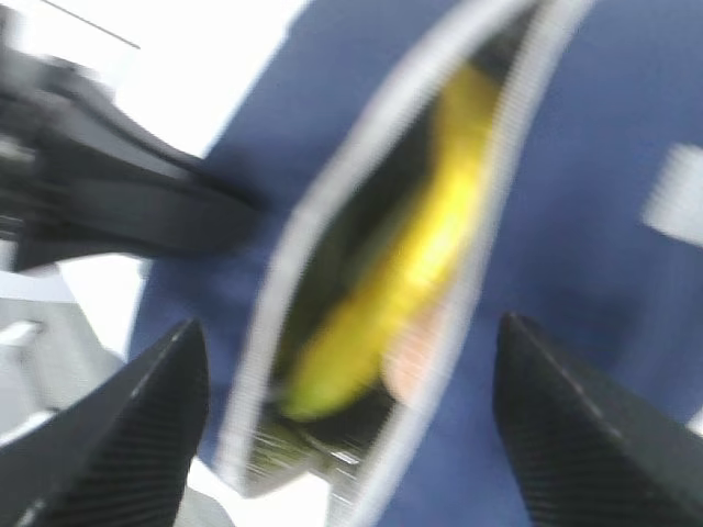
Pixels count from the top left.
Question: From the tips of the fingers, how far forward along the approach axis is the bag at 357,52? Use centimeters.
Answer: 6.3 centimeters

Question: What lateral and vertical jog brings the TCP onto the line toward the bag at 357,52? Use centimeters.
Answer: right 0.4 centimeters, then up 5.9 centimeters

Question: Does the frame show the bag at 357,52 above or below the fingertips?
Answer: above

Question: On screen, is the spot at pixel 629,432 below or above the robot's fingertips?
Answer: below

